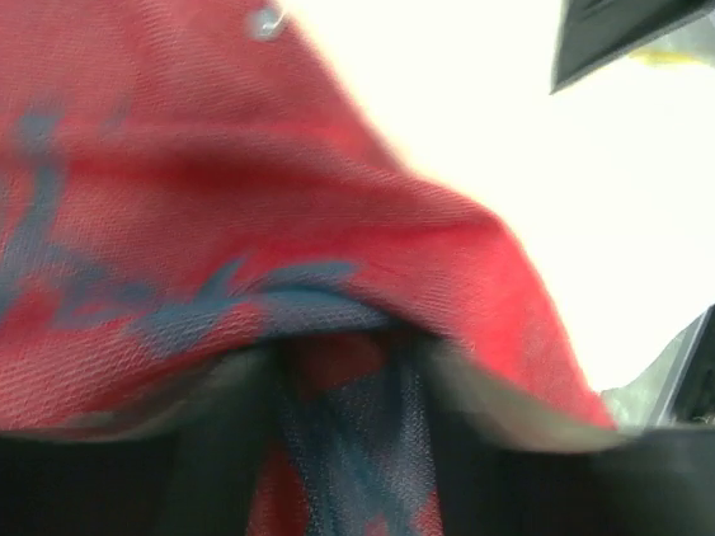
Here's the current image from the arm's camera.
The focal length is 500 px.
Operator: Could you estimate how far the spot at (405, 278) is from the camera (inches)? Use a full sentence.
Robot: Looking through the camera, the spot at (405, 278) is about 5.7 in away.
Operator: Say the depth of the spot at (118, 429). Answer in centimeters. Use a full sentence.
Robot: The spot at (118, 429) is at a depth of 6.8 cm.
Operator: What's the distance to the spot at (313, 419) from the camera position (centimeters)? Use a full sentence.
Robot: In this image, the depth of the spot at (313, 419) is roughly 13.7 cm.
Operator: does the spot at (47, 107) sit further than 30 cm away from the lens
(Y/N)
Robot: N.
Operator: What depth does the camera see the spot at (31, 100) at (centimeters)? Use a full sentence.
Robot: The estimated depth of the spot at (31, 100) from the camera is 15.2 cm.
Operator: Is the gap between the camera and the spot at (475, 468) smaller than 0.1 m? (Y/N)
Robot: Y.
